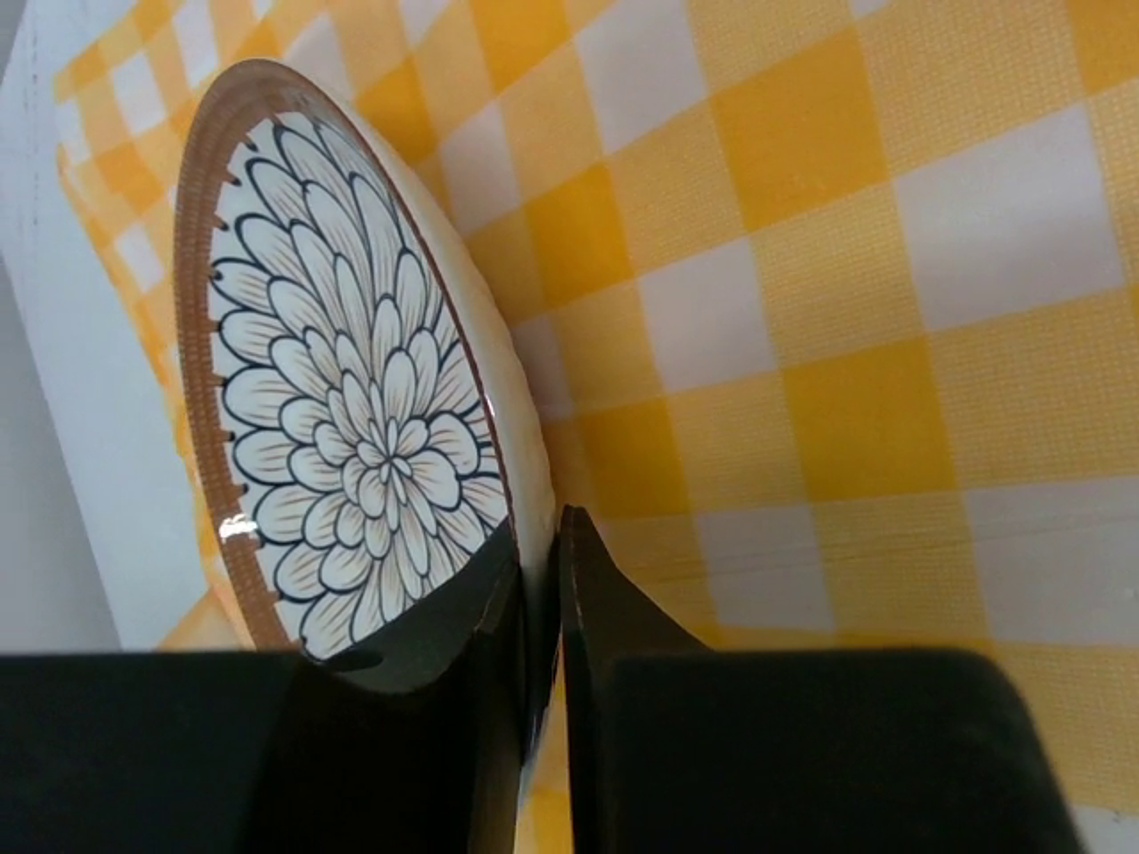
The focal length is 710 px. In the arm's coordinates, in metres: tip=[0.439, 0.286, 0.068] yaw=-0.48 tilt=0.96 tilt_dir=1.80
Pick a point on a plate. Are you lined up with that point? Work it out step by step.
Plate: pixel (365, 431)
Going straight down, the gripper lands at: (610, 501)
Gap right in the image ≈ -0.096 m
Gap up in the image ≈ 0.005 m
Image right, in the arm's axes = (cos(yaw), sin(yaw)) = (cos(-0.48), sin(-0.48)) = (0.887, -0.462)
Image up, in the arm's axes = (-sin(yaw), cos(yaw)) = (0.462, 0.887)
Move = gap right × image right + gap up × image up = -0.096 × (0.887, -0.462) + 0.005 × (0.462, 0.887) = (-0.083, 0.049) m
Goal = tip + move = (0.439, 0.286) + (-0.083, 0.049) = (0.356, 0.335) m
Distance to move = √((-0.083)² + 0.049²) = 0.096 m
Lined up (within 0.02 m)? 0.096 ≥ 0.02, so no
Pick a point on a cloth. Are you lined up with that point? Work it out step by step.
Cloth: pixel (805, 249)
Going straight down, the gripper lands at: (610, 501)
Gap right in the image ≈ 0.045 m
Gap up in the image ≈ 0.055 m
Image right, in the arm's axes = (cos(yaw), sin(yaw)) = (cos(-0.48), sin(-0.48)) = (0.887, -0.462)
Image up, in the arm's axes = (-sin(yaw), cos(yaw)) = (0.462, 0.887)
Move = gap right × image right + gap up × image up = 0.045 × (0.887, -0.462) + 0.055 × (0.462, 0.887) = (0.065, 0.028) m
Goal = tip + move = (0.439, 0.286) + (0.065, 0.028) = (0.504, 0.314) m
Distance to move = √(0.065² + 0.028²) = 0.071 m
Lined up (within 0.02 m)? 0.071 ≥ 0.02, so no
